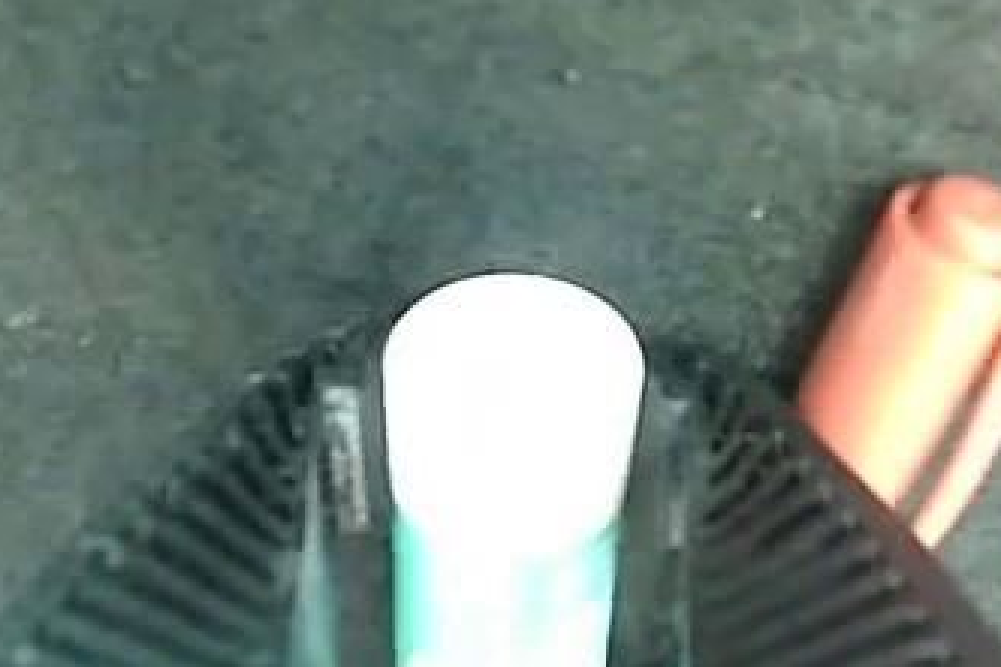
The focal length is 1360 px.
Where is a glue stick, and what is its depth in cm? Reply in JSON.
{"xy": [514, 369], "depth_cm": 11.7}
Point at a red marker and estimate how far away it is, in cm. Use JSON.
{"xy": [951, 309], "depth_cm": 12.2}
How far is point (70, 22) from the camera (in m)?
0.120
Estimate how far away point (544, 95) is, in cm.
12.1
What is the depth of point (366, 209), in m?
0.129
